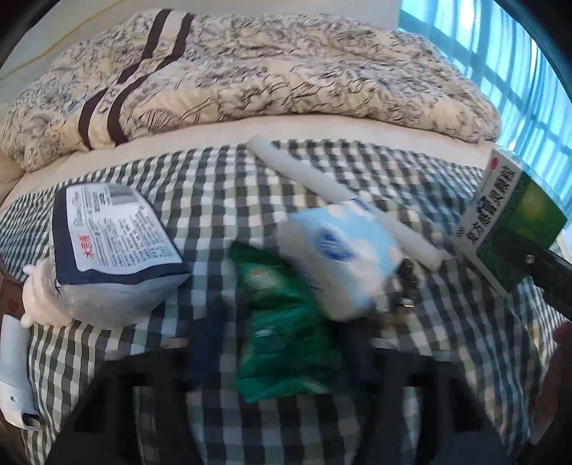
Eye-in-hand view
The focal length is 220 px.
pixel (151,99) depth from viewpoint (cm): 25
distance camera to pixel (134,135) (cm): 28
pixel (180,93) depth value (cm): 25
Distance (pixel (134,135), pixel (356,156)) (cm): 35
